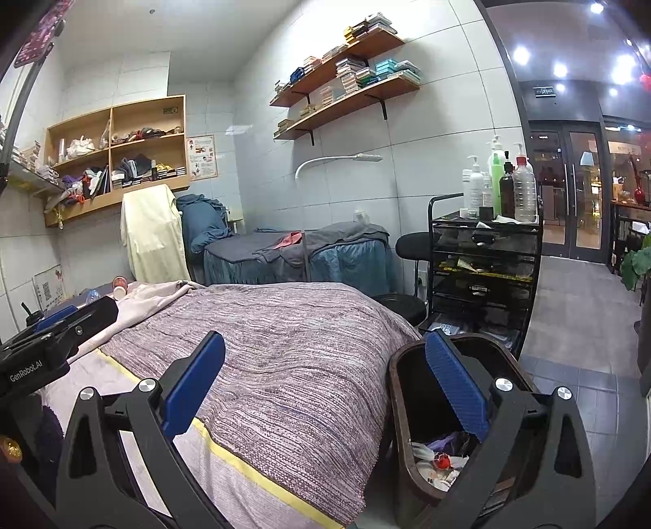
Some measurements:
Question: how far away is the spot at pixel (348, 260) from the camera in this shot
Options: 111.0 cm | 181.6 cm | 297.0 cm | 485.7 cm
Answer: 111.0 cm

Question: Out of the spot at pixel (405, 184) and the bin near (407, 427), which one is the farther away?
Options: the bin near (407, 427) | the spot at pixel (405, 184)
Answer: the spot at pixel (405, 184)

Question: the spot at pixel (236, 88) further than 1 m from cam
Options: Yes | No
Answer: Yes

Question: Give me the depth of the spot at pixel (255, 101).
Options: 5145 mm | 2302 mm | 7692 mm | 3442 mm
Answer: 2302 mm

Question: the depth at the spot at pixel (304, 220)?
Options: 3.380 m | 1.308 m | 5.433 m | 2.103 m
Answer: 2.103 m

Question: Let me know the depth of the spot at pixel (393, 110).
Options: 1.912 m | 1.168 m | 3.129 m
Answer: 1.168 m

